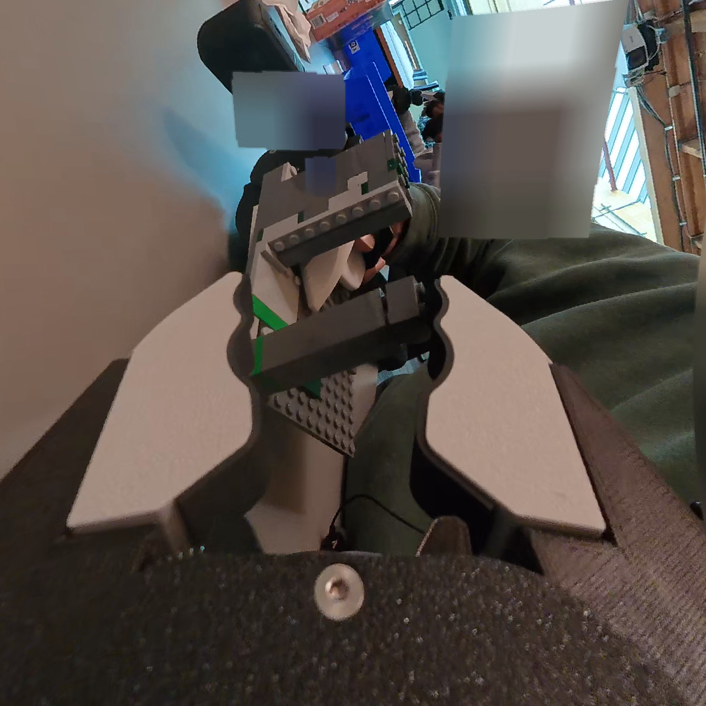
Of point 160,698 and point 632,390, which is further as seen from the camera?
point 632,390

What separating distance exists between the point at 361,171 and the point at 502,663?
0.570 feet

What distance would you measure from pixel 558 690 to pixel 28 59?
0.25 meters

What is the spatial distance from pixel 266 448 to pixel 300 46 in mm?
812

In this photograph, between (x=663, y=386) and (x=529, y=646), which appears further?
(x=663, y=386)

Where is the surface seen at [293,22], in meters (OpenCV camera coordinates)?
(-0.123, -0.675, 0.757)

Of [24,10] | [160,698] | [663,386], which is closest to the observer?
[160,698]

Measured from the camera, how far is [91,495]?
65mm

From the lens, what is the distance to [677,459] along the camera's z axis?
246 millimetres

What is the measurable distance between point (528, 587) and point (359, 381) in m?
0.33

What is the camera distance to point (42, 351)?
140 millimetres

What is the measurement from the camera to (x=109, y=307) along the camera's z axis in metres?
0.17

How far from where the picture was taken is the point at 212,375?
8.6cm

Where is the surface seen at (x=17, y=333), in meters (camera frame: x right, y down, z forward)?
(-0.110, -0.008, 0.134)

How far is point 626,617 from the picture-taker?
56 millimetres

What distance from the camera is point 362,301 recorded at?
0.454ft

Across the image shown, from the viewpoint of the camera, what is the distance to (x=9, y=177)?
142 millimetres

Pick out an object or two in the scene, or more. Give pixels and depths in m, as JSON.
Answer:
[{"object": "table", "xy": [12, 133], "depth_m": 0.147}]
